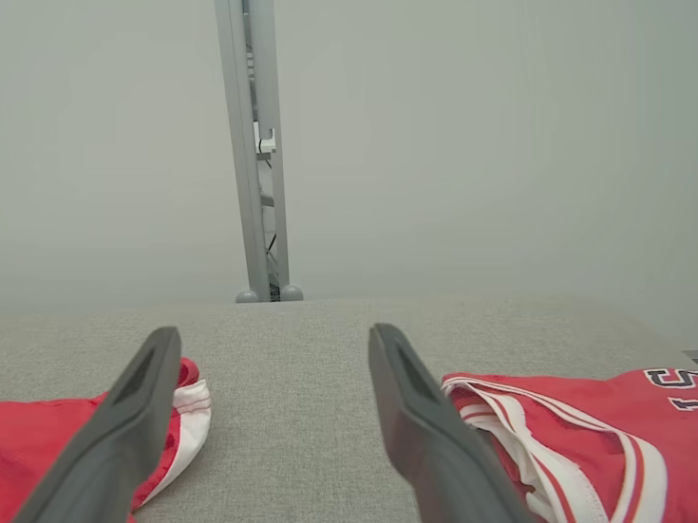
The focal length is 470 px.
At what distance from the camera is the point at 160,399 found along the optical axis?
3.24 inches

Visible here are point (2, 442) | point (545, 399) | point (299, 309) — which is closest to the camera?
point (2, 442)

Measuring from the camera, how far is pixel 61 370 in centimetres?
36.6

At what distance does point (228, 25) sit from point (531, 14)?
1.343ft

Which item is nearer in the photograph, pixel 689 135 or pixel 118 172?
pixel 118 172

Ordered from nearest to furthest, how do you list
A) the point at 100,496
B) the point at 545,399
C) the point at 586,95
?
the point at 100,496
the point at 545,399
the point at 586,95

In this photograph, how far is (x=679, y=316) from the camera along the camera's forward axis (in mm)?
908

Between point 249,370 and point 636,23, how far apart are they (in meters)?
0.70

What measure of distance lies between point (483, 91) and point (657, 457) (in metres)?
0.57

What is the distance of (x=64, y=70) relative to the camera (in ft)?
2.02

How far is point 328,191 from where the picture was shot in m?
0.75

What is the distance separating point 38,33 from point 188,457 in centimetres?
64.0

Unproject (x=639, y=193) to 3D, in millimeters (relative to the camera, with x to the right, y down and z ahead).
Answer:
(441, -104, 801)

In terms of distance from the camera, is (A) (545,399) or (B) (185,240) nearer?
(A) (545,399)

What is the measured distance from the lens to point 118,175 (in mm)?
687

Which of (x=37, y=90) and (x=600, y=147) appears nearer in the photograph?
(x=37, y=90)

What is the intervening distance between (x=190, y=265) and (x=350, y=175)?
303mm

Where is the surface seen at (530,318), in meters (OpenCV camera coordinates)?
(0.170, 0.055, 0.484)

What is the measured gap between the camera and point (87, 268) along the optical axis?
741 mm

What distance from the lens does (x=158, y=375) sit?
0.275 feet

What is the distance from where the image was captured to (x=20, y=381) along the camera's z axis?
35.1 cm

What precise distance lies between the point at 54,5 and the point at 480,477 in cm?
76.0

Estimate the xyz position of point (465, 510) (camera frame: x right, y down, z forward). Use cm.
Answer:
(1.6, 3.5, 7.0)
